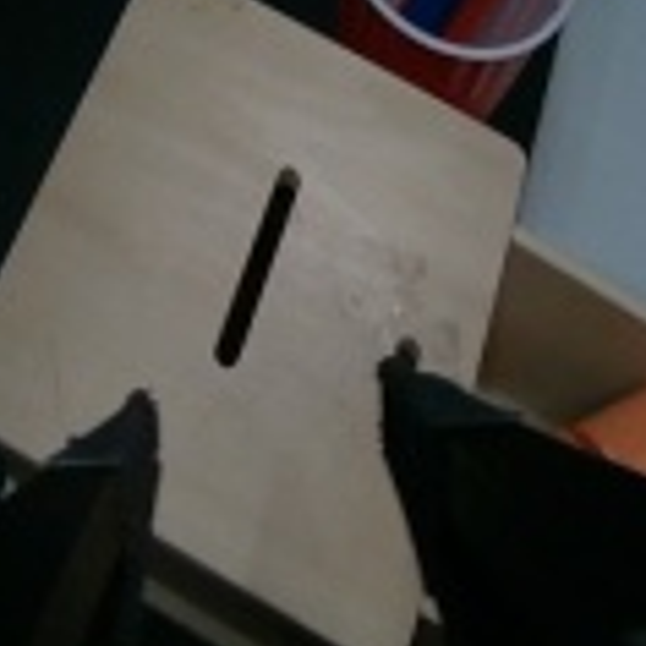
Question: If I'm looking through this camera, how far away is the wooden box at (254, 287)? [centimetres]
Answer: ~27.7cm.

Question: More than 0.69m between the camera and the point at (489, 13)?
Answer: No.

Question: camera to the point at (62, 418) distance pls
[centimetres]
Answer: ~25.2cm.

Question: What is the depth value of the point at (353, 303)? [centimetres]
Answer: ~27.8cm.

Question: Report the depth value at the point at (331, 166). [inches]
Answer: ~11.5in.

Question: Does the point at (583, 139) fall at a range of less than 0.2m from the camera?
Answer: No.

